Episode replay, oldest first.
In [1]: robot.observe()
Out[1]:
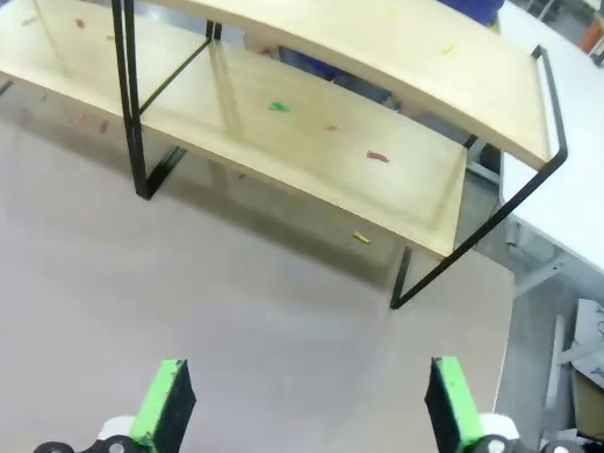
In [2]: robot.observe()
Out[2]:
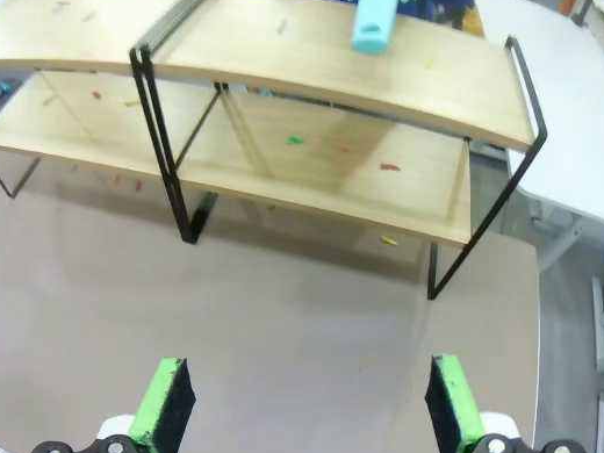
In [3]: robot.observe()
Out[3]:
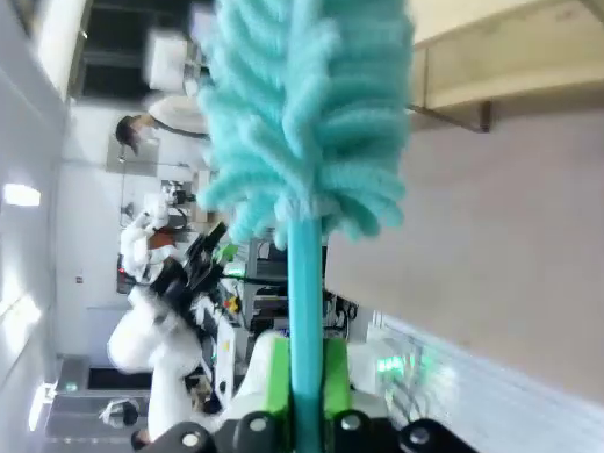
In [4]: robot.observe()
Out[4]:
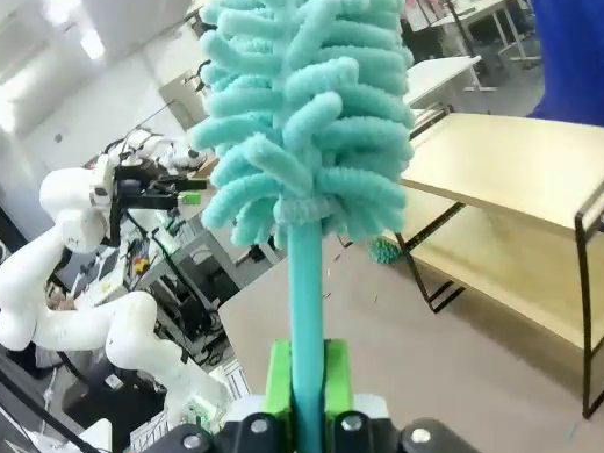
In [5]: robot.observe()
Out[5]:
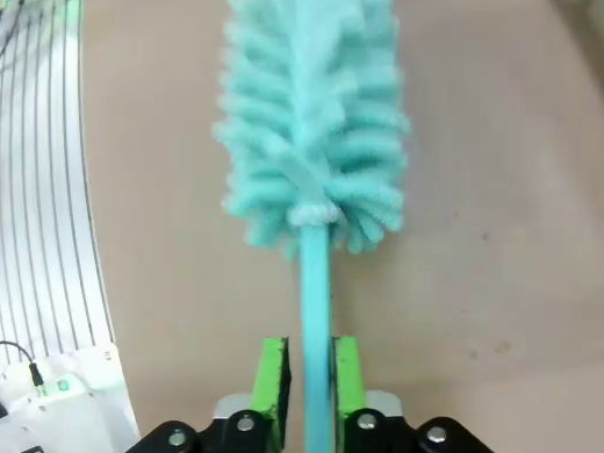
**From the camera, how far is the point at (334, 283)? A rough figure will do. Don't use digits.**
Two hundred eighty-eight millimetres.

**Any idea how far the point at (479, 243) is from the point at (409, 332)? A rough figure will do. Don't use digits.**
Eighty millimetres.

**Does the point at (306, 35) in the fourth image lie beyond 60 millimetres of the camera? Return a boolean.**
True

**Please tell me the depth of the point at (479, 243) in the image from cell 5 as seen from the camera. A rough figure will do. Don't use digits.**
Two hundred seventy-five millimetres.

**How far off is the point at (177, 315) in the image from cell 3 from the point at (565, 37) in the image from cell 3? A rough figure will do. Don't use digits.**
Seven hundred forty-seven millimetres.

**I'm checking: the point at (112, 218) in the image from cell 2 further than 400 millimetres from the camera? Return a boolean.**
True

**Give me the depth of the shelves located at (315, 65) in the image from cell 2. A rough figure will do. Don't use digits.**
Three hundred ninety-nine millimetres.

